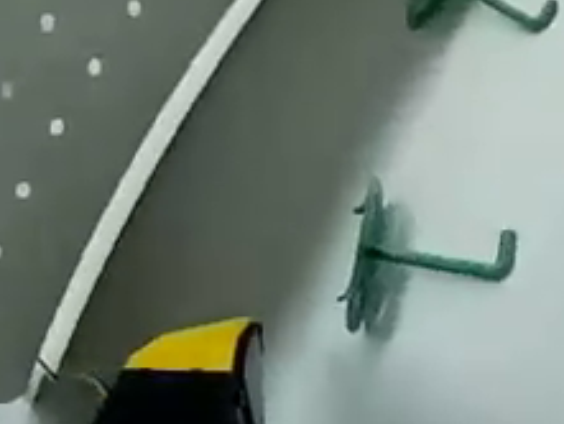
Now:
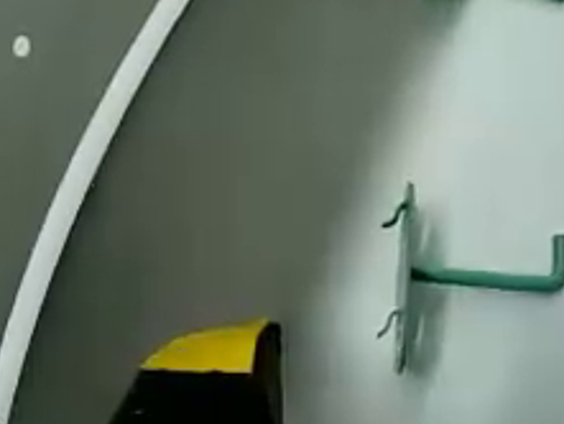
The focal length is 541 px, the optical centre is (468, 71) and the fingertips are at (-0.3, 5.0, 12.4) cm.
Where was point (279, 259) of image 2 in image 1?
[275, 244]
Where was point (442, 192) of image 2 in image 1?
[416, 193]
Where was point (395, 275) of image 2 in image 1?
[354, 252]
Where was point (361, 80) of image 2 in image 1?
[358, 101]
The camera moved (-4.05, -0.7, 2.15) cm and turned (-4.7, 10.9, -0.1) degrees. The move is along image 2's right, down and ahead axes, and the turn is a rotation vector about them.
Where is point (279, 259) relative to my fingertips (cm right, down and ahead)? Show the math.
Same point in image 1: (275, 244)
Lens distortion: significant, but it mostly cancels in the depth
With the camera's turn undone = (275, 244) rotated by (4.7, -10.9, 0.1) degrees = (155, 209)
Disparity in x = 155 − 279 = -124 px
Pixels from centre = 155 − 468 = -313 px
Depth = (focal length × move right − pixels from centre × move ahead) ÷ disparity = (541 × (-4.05) − (-313) × 2.15) ÷ (-124) = (-2191.05 − (-672.95)) ÷ (-124) = -1518.1 ÷ (-124) = 12.2 cm
Right of the camera ≈ -4.7 cm
Down from the camera ≈ 4.7 cm
Offset = (right, down, depth) − fingertips = (-4.7, 4.7, 12.2) − (-0.3, 5.0, 12.4) = (-4.4, -0.3, -0.2) cm
Between the fingers? maybe
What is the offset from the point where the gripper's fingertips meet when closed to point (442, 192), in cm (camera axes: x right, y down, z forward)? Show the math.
Same point in image 1: (416, 193)
Lens distortion: small
With the camera's turn undone = (416, 193) rotated by (4.7, -10.9, 0.1) degrees = (310, 150)
Disparity in x = 310 − 442 = -132 px
Pixels from centre = 310 − 468 = -158 px
Depth = (focal length × move right − pixels from centre × move ahead) ÷ disparity = (541 × (-4.05) − (-158) × 2.15) ÷ (-132) = (-2191.05 − (-339.7)) ÷ (-132) = -1851.35 ÷ (-132) = 14.0 cm
Right of the camera = (x − centre x) × depth ÷ focal length = (442 − 468) × 14.0 ÷ 541 = -0.7 cm
Down from the camera = (y − centre y) × depth ÷ focal length = (192 − 71) × 14.0 ÷ 541 = 3.1 cm
Offset = (right, down, depth) − fingertips = (-0.7, 3.1, 14.0) − (-0.3, 5.0, 12.4) = (-0.4, -1.9, 1.6) cm
Between the fingers? no
